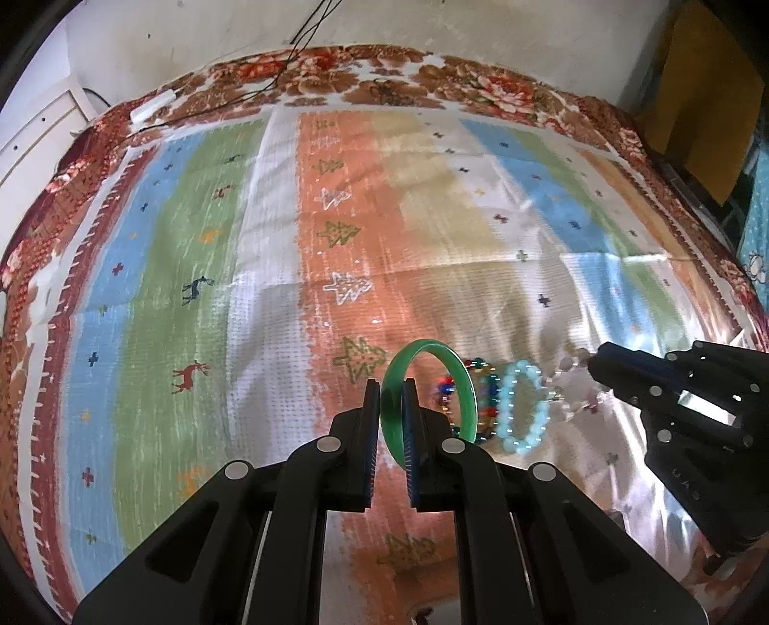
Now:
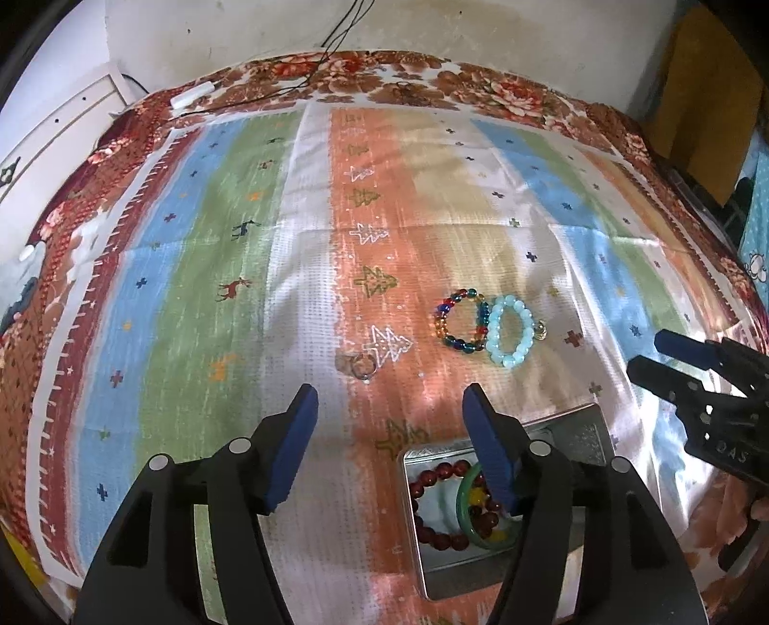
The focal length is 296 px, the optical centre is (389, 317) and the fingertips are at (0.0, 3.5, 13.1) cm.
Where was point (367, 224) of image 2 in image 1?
[345, 273]
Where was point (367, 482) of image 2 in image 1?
[372, 596]
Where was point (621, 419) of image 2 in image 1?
[635, 487]
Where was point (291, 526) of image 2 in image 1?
out of view
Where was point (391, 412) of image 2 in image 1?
[391, 527]
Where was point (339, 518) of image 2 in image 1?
out of view
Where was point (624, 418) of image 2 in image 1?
[638, 484]
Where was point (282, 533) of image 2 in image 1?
out of view
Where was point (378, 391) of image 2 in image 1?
[375, 505]
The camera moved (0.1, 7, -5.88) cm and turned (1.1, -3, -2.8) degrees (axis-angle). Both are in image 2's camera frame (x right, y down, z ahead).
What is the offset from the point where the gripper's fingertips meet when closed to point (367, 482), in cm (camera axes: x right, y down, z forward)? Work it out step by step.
Match in image 1: (372, 596)
Lens distortion: too large to triangulate
Depth: about 18.4 cm
Right of the camera: about -1.5 cm
Down from the camera: about 11.6 cm
From the fingertips = (right, down, depth) - fingertips = (-1.5, 11.6, 18.4) - (0.0, 3.5, 13.1) = (-1.5, 8.1, 5.3) cm
If I closed now, would that point be between the fingertips? no
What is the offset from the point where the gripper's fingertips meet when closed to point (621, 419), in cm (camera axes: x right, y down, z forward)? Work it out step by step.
Match in image 1: (635, 487)
Lens distortion: too large to triangulate
Depth: about 20.8 cm
Right of the camera: about 22.4 cm
Down from the camera: about 9.9 cm
From the fingertips = (right, down, depth) - fingertips = (22.4, 9.9, 20.8) - (0.0, 3.5, 13.1) = (22.4, 6.4, 7.7) cm
If I closed now, would that point be between the fingertips? no
